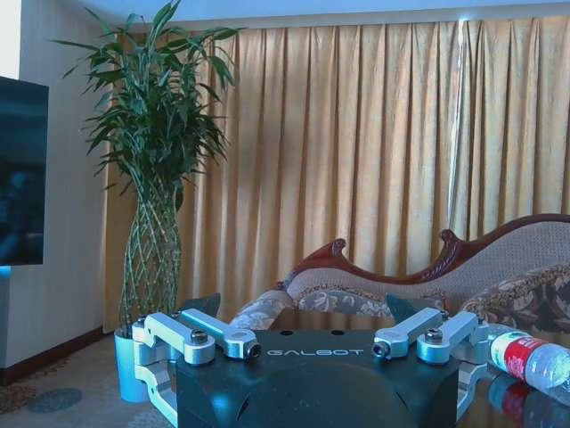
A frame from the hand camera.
[request] Depth estimate for the spot at pixel x=433, y=258, please. Say it as you would aloud.
[reply] Two hundred thirty-four centimetres.
[request] distance from camera to the spot at pixel x=435, y=88? Say it as you would aloud.
[reply] Two hundred thirty-three centimetres.
[request] please estimate depth for the spot at pixel x=435, y=173
Say it as you would aloud.
[reply] Two hundred thirty-two centimetres.
[request] closer to camera: the spot at pixel x=539, y=161 or the spot at pixel x=117, y=223?
[reply] The spot at pixel x=539, y=161.
[request] Could you check if the spot at pixel x=266, y=133 is closer to the camera than 150 centimetres? Return a boolean.
[reply] False
[request] dist the spot at pixel x=266, y=133 to the spot at pixel x=117, y=223? Say it as you would aloud.
[reply] One hundred thirty-three centimetres.
[request] distance camera the spot at pixel x=70, y=112
Say it as you would aloud.
[reply] Two hundred thirty-one centimetres.
